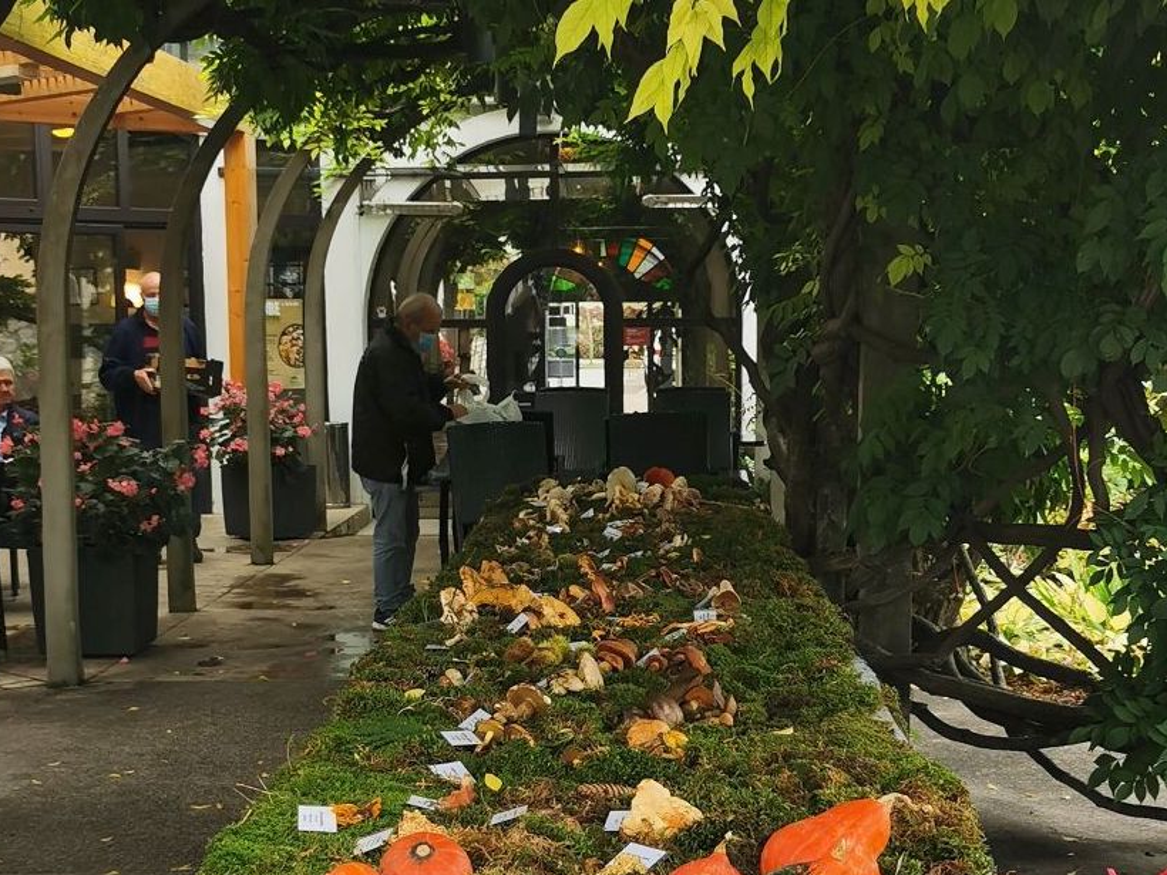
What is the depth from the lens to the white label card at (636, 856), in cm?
237.5
